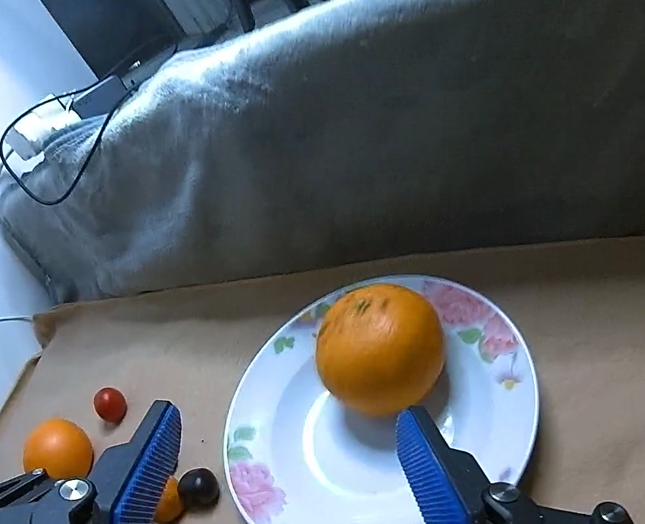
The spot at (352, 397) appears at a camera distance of 20 cm.
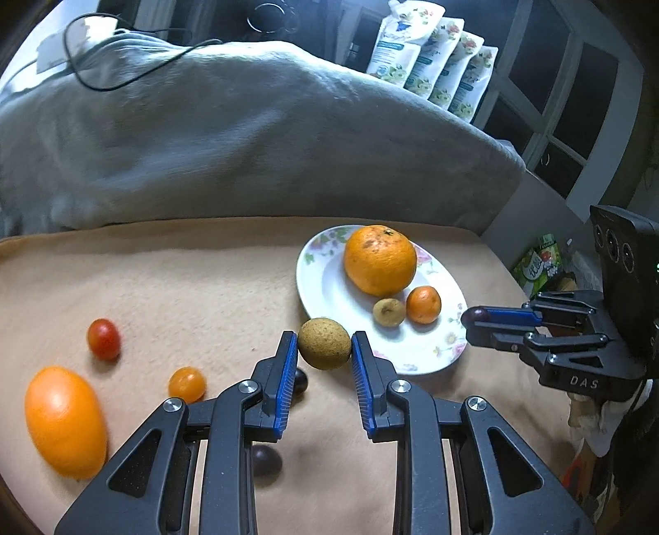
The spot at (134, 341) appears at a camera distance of 15 cm.
